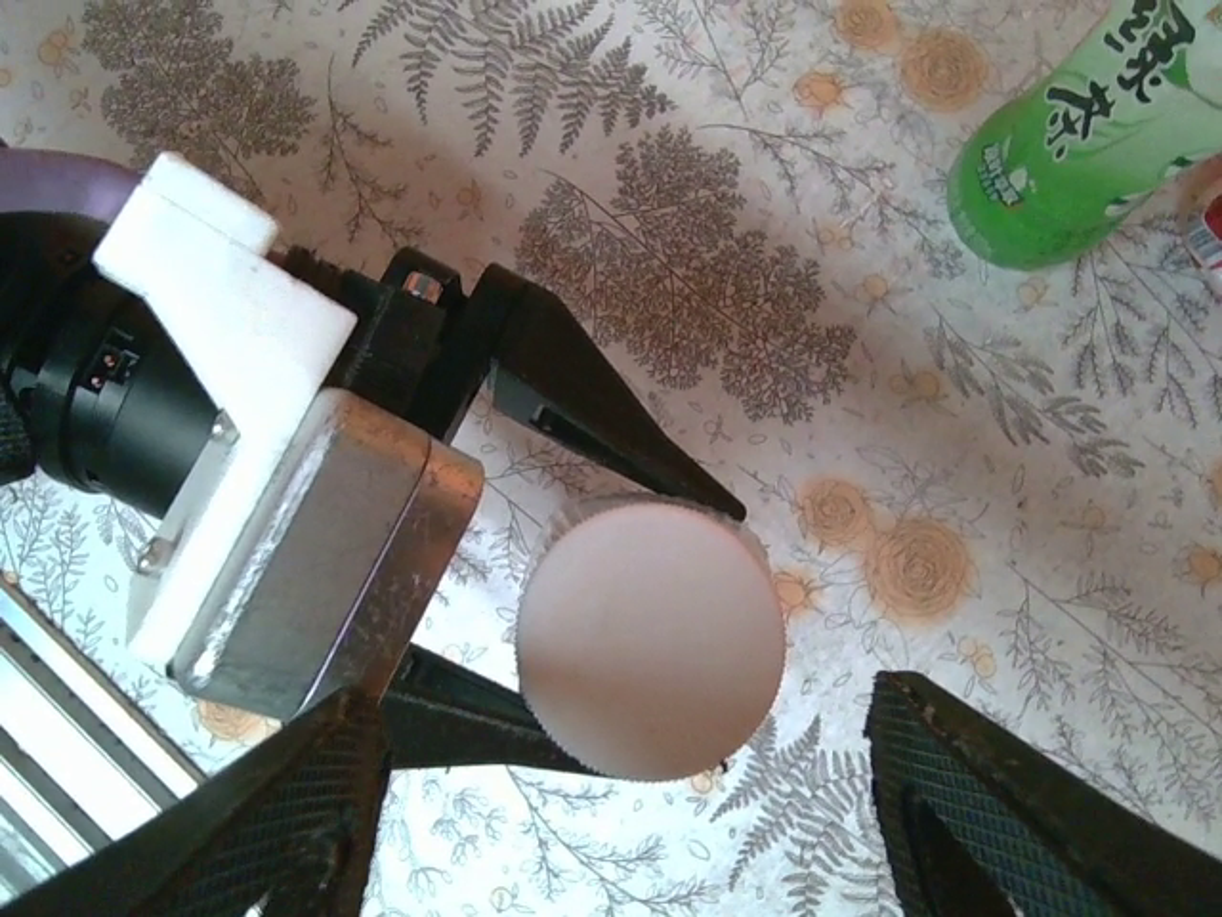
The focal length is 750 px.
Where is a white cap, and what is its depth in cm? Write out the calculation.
Pixel: (650, 640)
Edges: (651, 493), (651, 782)
Apparent span = 782 - 493 = 289 px
Real span ≈ 4.0 cm
Distance = focal length · real span / apparent span = 750 · 4.0 / 289 = 10.4 cm
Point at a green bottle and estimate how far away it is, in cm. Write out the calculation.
Pixel: (1098, 134)
Edges: (1048, 75), (1155, 189)
Apparent span = √((1155 - 1048)² + (189 - 75)²) = 156 px
Real span ≈ 5.1 cm
Distance = focal length · real span / apparent span = 750 · 5.1 / 156 = 24.5 cm
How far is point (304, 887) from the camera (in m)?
0.079
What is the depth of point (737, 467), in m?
0.312
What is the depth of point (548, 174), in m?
0.325
